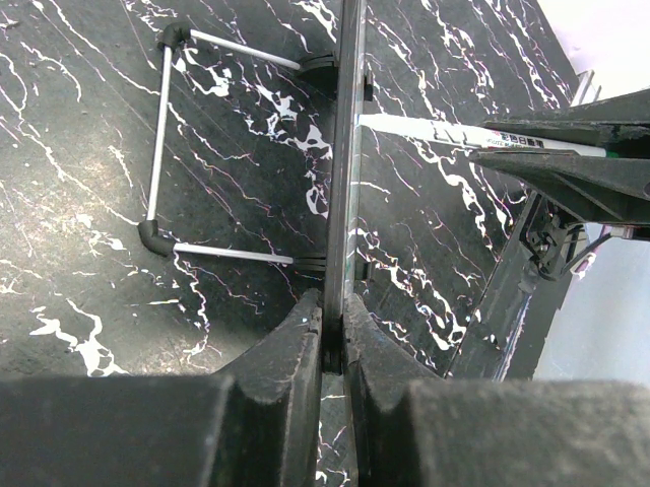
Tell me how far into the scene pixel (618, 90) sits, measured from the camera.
Somewhere near 27.9 inches.
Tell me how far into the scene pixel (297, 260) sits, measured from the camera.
Somewhere near 13.1 inches.
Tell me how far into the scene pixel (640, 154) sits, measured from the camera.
Somewhere near 7.9 inches.
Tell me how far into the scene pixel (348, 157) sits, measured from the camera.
Somewhere near 5.1 inches.
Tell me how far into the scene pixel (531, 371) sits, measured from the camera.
Somewhere near 19.3 inches.
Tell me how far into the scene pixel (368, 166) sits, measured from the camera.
Somewhere near 15.3 inches.
